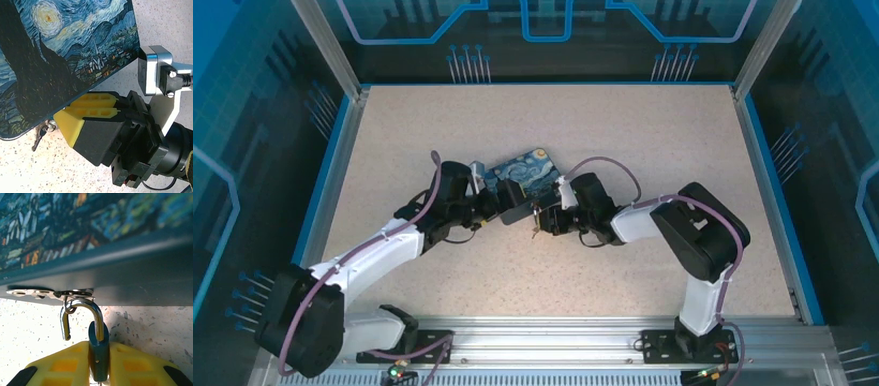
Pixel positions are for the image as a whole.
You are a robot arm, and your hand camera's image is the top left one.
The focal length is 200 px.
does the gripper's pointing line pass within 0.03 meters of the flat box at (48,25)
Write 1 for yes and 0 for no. 0
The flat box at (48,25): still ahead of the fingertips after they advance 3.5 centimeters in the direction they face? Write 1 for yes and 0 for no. 1
